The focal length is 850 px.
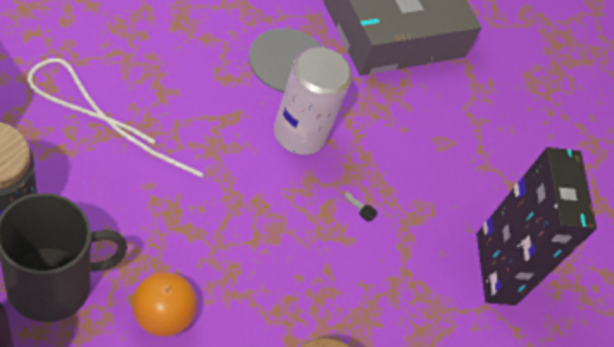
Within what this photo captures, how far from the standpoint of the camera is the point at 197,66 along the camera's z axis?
41.92 inches

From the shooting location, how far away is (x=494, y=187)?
1.06 m

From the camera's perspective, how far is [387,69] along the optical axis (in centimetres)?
112.7

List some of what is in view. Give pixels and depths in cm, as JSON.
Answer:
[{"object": "can", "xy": [311, 100], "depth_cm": 94.0}]

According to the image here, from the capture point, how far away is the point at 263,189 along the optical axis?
0.99m

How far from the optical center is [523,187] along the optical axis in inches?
35.92

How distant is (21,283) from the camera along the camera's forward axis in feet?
2.53

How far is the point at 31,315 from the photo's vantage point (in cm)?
82.4
